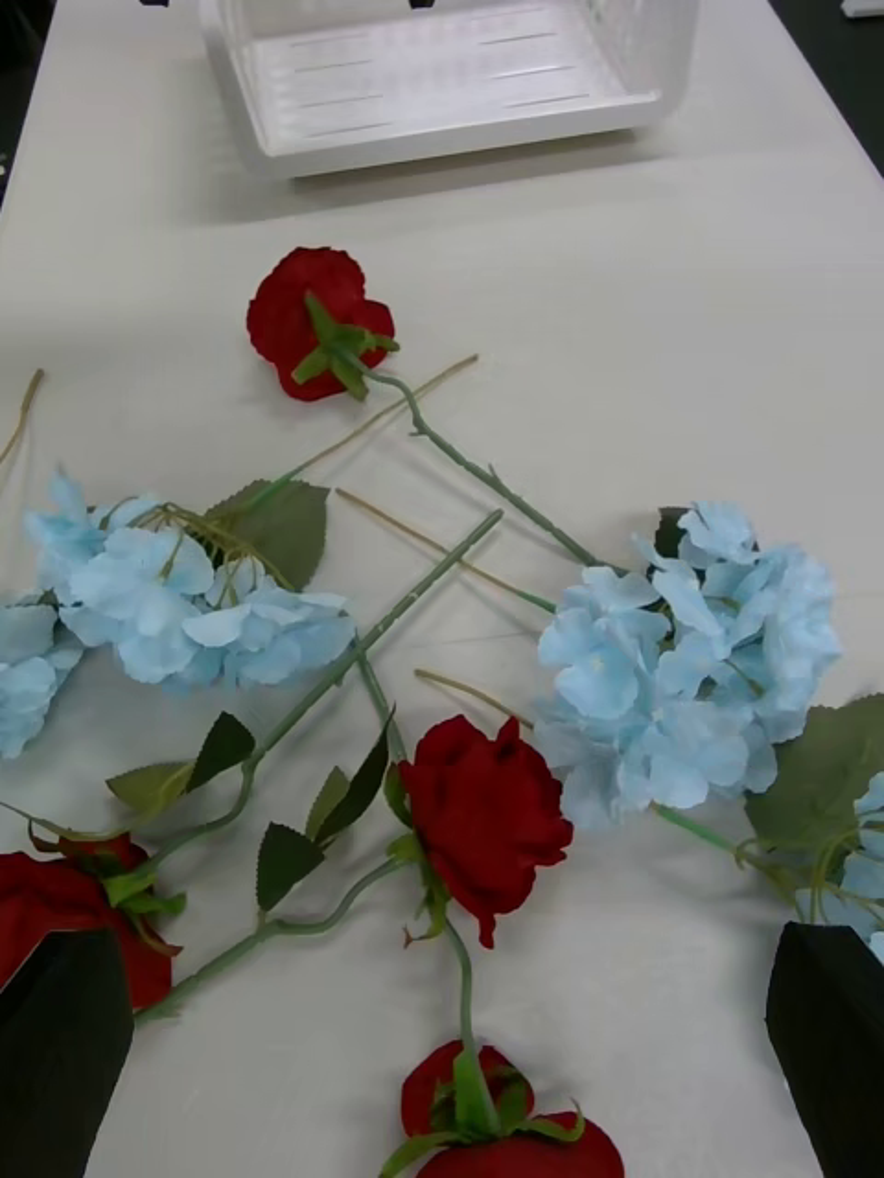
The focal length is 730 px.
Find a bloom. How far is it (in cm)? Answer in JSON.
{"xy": [32, 656], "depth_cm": 37.0}
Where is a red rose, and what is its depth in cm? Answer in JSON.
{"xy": [483, 819], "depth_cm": 29.3}
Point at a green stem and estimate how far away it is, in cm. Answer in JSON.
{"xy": [170, 1004], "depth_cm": 32.5}
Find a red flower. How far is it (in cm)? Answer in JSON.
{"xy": [280, 324], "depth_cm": 45.6}
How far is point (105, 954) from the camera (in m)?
0.092
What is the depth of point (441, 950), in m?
0.332
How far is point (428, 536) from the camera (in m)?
0.437
